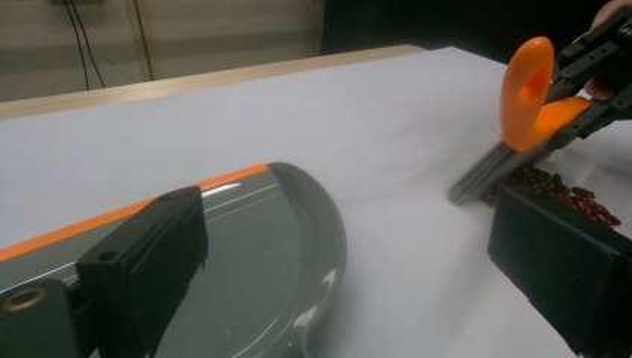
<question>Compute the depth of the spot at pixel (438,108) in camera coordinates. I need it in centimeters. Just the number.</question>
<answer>39.9</answer>
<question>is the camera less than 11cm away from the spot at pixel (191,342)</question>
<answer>nope</answer>
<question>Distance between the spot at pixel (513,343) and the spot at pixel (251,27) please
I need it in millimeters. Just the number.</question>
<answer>1603</answer>
